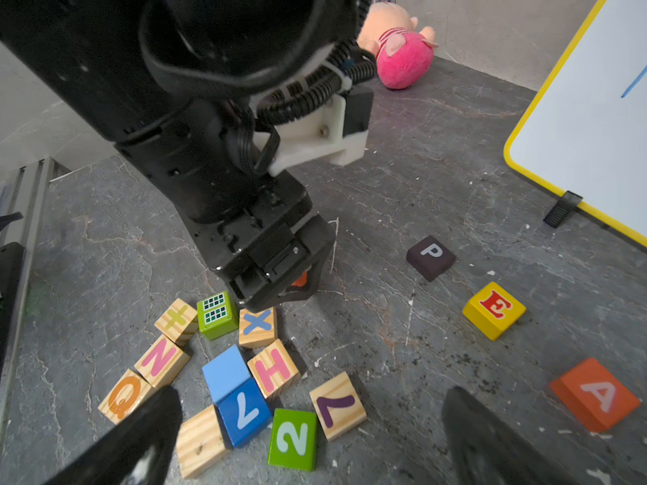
1. In gripper-forward terms, how far away is the block at (x=595, y=395) from the tips? Reply in plain English.
51 millimetres more.
2. Relative to the TCP, is the block at (x=595, y=395) off to the right?
yes
